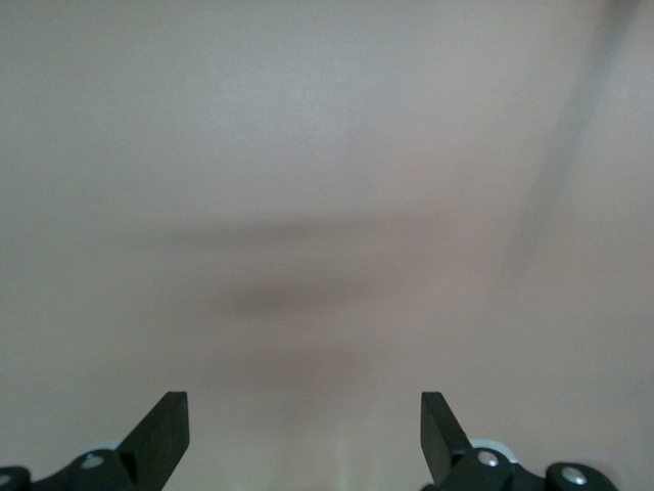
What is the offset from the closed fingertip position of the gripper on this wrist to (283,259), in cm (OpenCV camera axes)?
(-6.0, -4.8, 43.5)

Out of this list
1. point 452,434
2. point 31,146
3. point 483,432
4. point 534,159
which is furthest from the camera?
point 483,432

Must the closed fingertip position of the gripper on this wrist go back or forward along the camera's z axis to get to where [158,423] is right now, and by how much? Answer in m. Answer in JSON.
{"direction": "back", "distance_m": 0.037}

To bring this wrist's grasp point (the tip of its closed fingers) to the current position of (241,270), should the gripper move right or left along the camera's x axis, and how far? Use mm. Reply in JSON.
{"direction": "left", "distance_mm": 123}

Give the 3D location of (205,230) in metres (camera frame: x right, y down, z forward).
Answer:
(-0.181, -0.028, 0.578)

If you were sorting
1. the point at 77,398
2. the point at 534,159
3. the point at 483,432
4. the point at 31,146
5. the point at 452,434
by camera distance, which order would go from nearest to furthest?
the point at 452,434, the point at 31,146, the point at 534,159, the point at 77,398, the point at 483,432

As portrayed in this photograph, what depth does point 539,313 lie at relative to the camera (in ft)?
2.17

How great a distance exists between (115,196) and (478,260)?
21.63 inches

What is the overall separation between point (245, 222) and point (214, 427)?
14.13 inches

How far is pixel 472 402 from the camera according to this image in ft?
2.29

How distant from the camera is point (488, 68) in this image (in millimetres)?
550

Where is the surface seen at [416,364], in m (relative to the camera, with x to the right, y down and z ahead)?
(0.145, 0.193, 0.667)

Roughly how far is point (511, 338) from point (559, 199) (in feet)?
0.79

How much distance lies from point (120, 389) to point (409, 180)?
0.56 metres

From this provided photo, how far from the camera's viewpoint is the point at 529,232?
62.1cm

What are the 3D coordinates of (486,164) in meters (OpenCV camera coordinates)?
(0.233, -0.127, 0.586)

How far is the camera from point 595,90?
22.46 inches

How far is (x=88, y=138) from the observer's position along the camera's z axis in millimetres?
531

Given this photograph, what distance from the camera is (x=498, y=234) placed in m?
0.62

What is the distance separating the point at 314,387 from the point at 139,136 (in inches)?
18.37

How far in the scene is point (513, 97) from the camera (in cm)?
56.4

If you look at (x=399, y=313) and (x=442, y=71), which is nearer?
(x=442, y=71)

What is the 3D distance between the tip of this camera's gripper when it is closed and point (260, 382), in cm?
52.2

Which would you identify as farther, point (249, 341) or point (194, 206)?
point (249, 341)

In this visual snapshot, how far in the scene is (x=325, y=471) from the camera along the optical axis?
71.2cm

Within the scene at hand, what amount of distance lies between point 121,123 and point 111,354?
351 millimetres

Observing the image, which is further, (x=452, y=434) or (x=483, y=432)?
(x=483, y=432)
